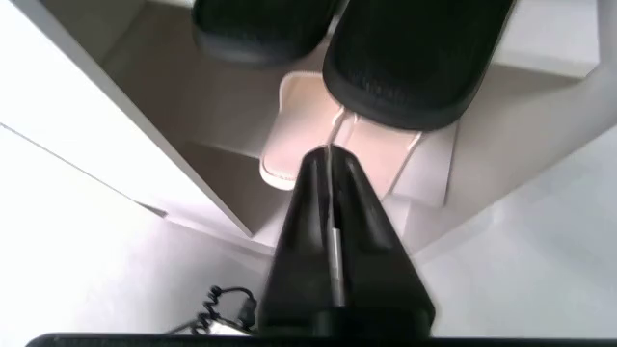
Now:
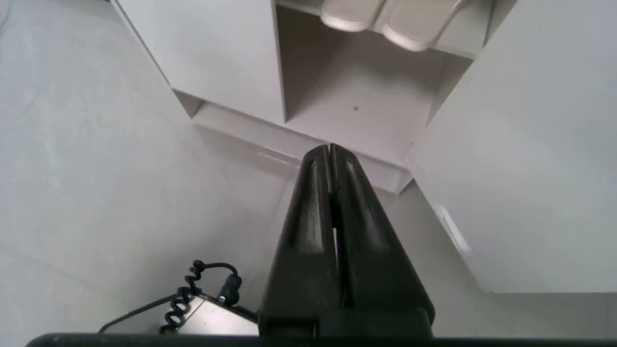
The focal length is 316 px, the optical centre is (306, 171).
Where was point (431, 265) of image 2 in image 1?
out of view
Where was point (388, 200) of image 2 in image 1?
hidden
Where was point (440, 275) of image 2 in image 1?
out of view
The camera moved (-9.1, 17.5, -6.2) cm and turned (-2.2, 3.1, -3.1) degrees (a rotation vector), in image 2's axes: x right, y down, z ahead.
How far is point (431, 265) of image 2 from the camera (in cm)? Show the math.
Match in image 1: out of view, so can't triangulate
Depth: about 68.8 cm
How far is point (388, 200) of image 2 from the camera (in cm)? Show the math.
Match in image 1: hidden, so can't triangulate
Depth: about 74.4 cm
